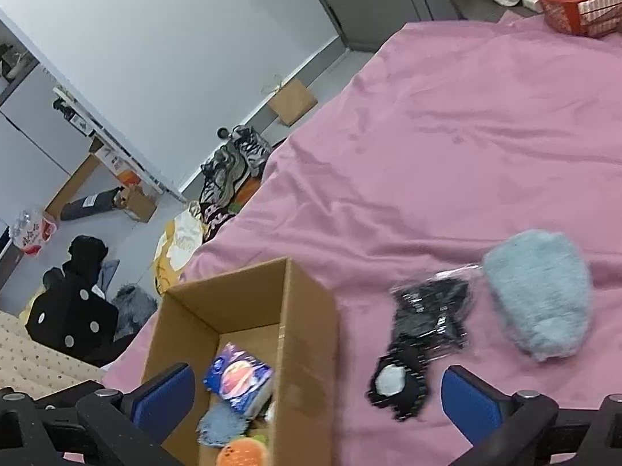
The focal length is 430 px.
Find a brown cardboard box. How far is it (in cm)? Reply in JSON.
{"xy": [293, 99], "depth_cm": 143.9}
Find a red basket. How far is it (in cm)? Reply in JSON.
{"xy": [591, 14], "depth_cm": 40.1}
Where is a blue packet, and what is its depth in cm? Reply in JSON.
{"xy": [236, 375], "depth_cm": 37.8}
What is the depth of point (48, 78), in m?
1.81
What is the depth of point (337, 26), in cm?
151.8
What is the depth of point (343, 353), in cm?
38.1
